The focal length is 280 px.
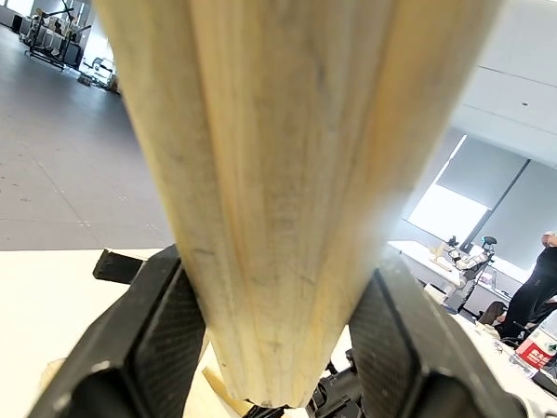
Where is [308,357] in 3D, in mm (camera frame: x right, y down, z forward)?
(9, 45, 83)

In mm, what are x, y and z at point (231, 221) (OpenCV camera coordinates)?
(-9, 2, 54)

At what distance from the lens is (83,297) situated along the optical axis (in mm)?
380

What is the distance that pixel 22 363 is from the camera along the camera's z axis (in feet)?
0.877

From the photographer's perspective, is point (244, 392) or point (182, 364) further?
point (244, 392)

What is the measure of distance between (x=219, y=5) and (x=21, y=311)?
42.8 centimetres

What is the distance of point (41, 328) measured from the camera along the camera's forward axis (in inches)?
12.27

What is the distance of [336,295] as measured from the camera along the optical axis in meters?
0.065

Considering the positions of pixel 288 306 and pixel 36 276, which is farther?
pixel 36 276

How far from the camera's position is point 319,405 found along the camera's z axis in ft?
0.814

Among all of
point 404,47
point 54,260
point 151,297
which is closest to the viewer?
point 404,47

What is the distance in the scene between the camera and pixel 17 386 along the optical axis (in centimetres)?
24.7

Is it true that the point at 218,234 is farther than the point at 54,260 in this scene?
No

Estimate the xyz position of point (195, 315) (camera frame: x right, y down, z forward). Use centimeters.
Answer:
(-2.2, 2.8, 7.3)

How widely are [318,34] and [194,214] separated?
0.118 feet

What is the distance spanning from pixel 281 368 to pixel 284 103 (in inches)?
3.21

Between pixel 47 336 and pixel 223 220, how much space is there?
37.7 cm

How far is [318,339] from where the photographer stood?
77 mm

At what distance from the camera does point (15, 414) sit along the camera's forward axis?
0.741 ft

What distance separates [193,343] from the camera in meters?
0.073

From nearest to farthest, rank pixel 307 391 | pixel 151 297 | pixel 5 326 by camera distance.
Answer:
1. pixel 151 297
2. pixel 307 391
3. pixel 5 326

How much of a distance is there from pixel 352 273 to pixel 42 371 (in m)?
0.357

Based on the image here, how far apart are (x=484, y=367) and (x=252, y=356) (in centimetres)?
6.2
